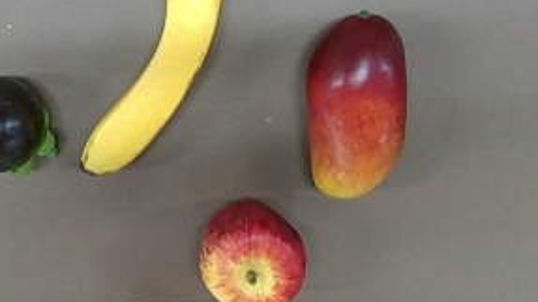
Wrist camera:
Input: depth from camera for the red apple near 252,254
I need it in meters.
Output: 0.461 metres
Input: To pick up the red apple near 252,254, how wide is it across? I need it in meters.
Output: 0.071 metres
